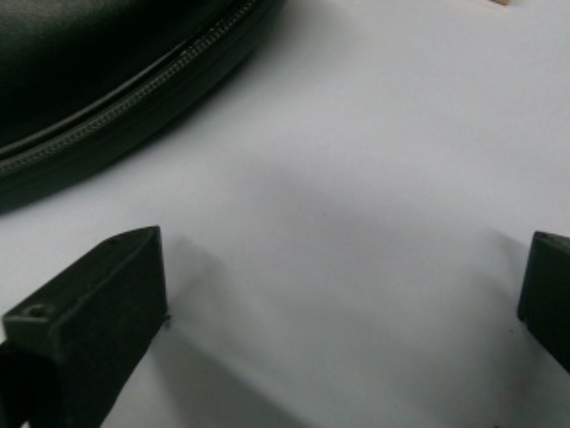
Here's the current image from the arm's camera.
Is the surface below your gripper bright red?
No, it's white or pale grey.
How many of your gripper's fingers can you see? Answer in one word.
Two
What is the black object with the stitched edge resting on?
A plain, pale surface.
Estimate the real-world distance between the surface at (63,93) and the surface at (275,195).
My estimate is 62 mm.
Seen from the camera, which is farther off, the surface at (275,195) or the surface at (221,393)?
The farther one is the surface at (275,195).
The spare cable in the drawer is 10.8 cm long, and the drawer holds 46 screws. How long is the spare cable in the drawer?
The spare cable is 10.8 cm long.
